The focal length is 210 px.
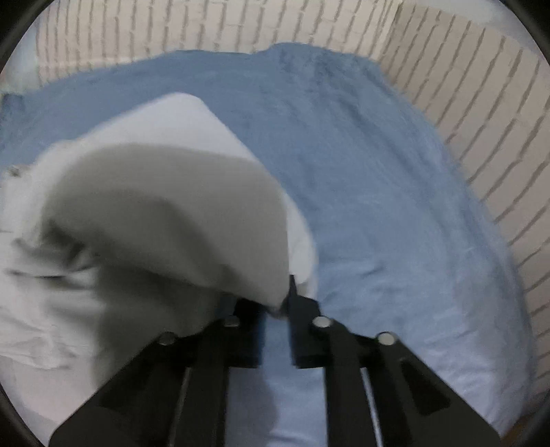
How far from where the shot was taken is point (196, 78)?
18.80 inches

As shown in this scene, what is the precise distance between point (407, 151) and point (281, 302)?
25.62 inches

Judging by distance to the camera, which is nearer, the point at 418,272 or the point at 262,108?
the point at 418,272

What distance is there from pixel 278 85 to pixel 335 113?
206mm

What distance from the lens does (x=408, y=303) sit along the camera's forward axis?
27.1 centimetres

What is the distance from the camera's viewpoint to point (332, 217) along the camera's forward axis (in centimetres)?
32.0

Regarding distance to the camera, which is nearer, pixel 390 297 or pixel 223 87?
pixel 390 297

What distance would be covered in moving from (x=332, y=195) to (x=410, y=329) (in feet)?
0.84

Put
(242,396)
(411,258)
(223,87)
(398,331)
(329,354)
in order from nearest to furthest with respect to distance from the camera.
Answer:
(329,354)
(242,396)
(398,331)
(411,258)
(223,87)

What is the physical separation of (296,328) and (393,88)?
1267mm

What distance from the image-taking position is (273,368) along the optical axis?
18.0 cm

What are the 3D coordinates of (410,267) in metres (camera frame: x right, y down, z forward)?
(0.230, 0.070, 0.313)

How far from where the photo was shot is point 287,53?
28.63 inches

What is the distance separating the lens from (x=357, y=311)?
9.59 inches

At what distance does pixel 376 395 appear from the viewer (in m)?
0.05

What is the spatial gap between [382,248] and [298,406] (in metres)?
0.27

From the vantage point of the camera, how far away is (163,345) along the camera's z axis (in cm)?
6.3

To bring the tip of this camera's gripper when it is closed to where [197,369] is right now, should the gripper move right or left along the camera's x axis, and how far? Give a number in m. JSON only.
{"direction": "left", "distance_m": 0.027}

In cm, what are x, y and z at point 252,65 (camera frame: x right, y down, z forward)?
(-11.2, -64.9, 64.7)

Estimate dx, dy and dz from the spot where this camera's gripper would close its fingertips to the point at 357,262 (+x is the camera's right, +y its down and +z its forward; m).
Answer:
(0.111, 0.015, 0.157)

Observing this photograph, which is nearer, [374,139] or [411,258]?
[411,258]

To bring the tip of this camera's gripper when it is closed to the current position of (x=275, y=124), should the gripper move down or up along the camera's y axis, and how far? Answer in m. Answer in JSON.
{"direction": "up", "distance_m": 0.258}

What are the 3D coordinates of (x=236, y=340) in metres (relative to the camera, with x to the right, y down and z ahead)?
(-0.017, 0.043, 0.070)

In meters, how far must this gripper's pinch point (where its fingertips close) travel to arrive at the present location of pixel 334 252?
0.17

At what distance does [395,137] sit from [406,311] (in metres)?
0.54

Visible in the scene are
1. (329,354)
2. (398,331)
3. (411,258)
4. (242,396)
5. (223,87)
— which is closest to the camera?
(329,354)

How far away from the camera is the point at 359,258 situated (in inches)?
11.49
